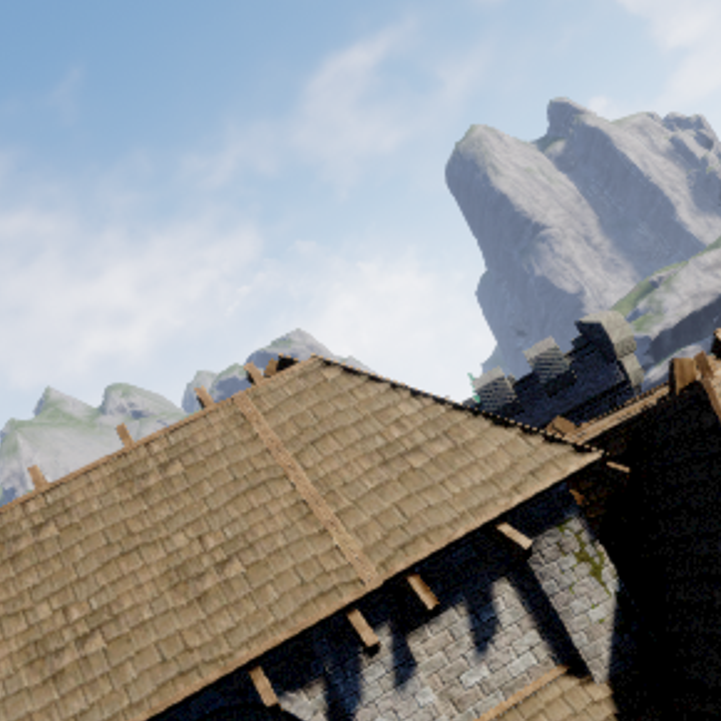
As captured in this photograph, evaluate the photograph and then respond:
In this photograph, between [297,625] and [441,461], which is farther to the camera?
[441,461]

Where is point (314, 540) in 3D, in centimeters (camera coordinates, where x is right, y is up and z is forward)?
(-59, -229, 967)

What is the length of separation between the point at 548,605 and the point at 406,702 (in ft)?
7.40

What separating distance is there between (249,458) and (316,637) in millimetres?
2702

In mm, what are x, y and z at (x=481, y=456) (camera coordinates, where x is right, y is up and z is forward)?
(1556, -1315, 10401)

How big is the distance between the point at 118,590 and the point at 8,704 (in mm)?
1715

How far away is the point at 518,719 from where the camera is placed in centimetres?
943

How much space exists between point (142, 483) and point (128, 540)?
0.91 metres

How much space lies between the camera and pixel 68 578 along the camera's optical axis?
374 inches

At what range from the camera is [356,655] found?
9.15 meters

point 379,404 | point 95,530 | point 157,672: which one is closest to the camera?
point 157,672

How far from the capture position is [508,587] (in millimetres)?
10013

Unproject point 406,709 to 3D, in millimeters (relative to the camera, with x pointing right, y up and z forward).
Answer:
(535, -4185, 9075)

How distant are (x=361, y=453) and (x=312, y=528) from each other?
1337mm

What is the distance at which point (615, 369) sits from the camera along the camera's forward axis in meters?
33.6

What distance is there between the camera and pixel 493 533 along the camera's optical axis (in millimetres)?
9795

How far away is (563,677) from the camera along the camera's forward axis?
32.1ft

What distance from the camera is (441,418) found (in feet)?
35.9

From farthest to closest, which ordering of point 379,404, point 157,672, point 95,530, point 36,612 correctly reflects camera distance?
point 379,404
point 95,530
point 36,612
point 157,672

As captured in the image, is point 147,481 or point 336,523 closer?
point 336,523

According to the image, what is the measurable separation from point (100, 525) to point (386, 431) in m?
4.00

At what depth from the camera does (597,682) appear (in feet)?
31.8

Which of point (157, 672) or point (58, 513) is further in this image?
point (58, 513)
